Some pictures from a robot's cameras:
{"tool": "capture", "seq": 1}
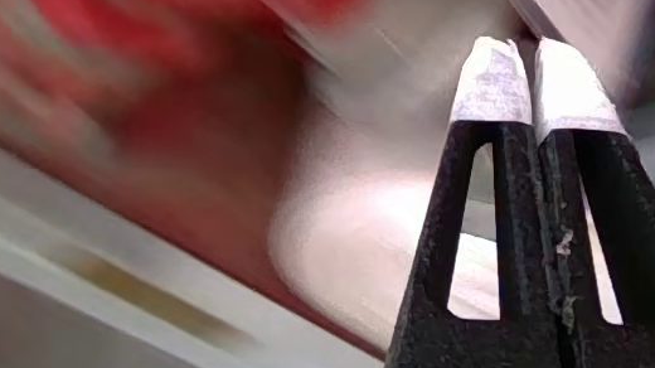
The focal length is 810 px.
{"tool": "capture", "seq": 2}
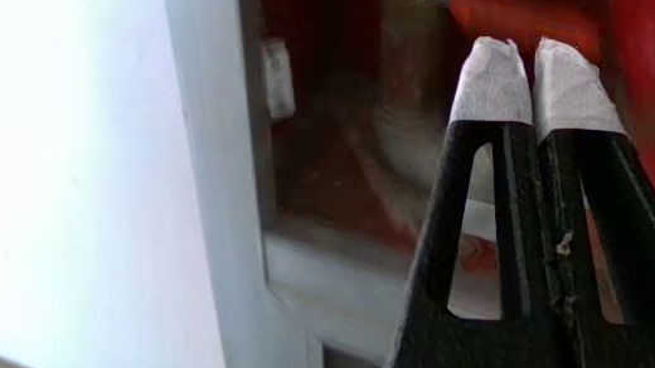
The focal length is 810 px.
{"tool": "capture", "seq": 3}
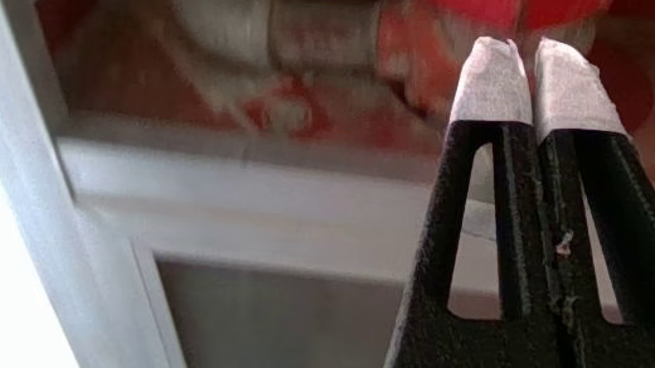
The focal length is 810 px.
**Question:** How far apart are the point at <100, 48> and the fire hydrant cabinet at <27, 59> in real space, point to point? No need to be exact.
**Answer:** about 11 centimetres

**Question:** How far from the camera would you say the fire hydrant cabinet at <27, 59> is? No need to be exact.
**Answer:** about 39 centimetres

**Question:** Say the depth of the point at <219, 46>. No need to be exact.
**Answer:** about 46 centimetres

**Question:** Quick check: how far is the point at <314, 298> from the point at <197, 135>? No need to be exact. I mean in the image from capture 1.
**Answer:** about 11 centimetres

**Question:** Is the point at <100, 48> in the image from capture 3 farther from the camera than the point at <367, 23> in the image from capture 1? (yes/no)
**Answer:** yes

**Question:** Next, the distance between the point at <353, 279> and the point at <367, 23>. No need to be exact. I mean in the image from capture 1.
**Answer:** about 18 centimetres

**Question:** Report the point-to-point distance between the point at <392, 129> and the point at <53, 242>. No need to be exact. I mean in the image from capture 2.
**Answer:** about 69 centimetres

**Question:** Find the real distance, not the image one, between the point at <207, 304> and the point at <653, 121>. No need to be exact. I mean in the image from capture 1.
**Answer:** about 24 centimetres

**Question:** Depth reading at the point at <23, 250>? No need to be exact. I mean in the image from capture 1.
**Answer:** about 42 centimetres

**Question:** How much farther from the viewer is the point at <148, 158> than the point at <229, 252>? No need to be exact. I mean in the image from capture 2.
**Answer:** about 35 centimetres

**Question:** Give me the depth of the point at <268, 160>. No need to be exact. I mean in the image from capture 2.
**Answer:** about 46 centimetres

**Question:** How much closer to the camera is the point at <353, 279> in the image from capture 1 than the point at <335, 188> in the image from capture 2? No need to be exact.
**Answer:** 9 centimetres

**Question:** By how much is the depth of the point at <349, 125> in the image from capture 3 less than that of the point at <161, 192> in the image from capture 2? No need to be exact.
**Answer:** 42 centimetres

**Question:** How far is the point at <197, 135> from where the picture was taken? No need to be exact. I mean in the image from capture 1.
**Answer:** about 48 centimetres

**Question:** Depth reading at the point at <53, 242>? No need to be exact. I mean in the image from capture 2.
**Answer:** about 107 centimetres

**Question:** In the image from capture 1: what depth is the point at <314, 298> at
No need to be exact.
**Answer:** about 46 centimetres

